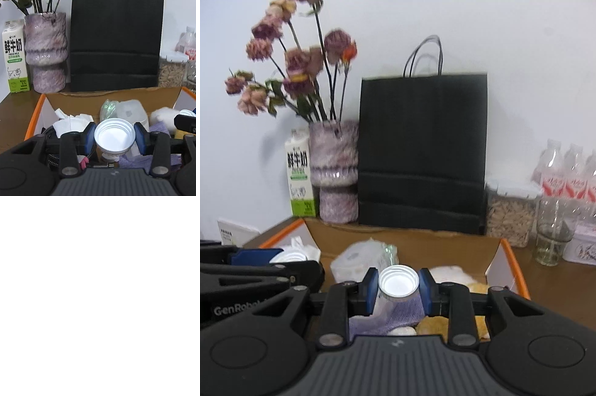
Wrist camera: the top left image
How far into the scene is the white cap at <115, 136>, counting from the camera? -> approx. 12.9 cm
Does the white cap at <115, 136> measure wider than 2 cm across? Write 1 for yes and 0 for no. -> 1
